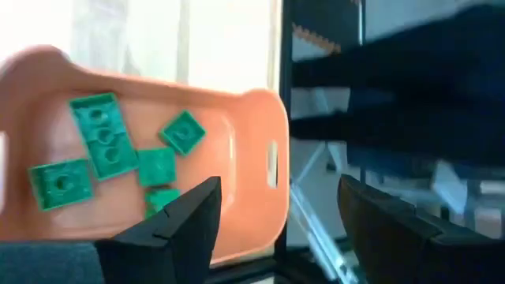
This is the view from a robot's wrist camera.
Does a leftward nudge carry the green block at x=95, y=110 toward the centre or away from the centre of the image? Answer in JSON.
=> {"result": "away from the centre"}
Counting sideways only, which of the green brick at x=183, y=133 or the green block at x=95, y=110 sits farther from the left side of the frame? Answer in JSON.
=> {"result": "the green brick"}
